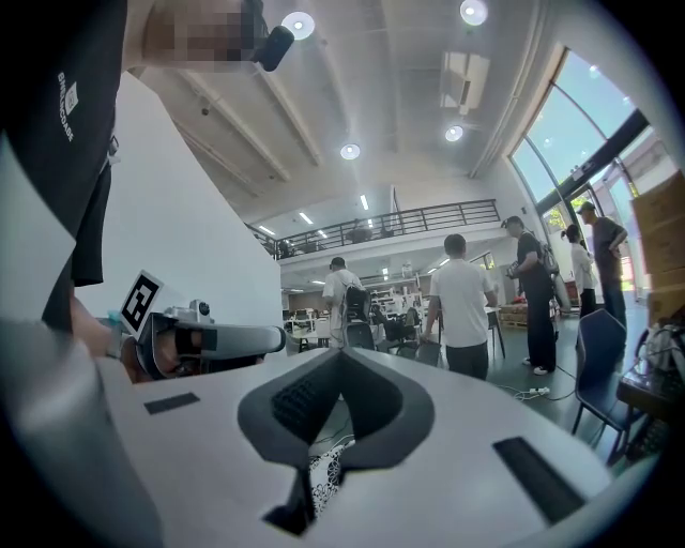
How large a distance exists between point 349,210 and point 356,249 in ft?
9.59

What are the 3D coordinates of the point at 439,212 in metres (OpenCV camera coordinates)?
(2.908, -1.738, 4.326)

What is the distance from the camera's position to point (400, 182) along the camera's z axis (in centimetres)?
478.1

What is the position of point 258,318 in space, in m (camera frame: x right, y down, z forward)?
(-1.387, 0.797, 2.397)

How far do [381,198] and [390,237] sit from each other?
7.928 ft

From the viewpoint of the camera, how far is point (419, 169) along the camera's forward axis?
14.952 ft

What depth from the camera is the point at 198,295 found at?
143.3cm

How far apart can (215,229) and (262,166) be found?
4.47m

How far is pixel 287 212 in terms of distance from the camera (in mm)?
5965

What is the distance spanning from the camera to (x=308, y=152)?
4699mm

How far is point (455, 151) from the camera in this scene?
159.13 inches

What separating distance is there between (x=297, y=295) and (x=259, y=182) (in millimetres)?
5560

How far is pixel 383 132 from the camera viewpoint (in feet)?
12.96

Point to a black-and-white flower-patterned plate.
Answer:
(321, 471)

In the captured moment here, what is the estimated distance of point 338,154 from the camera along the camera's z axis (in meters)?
4.85

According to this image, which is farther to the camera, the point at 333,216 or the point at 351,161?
the point at 333,216

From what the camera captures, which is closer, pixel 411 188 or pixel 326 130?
pixel 326 130

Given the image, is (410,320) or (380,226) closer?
(410,320)
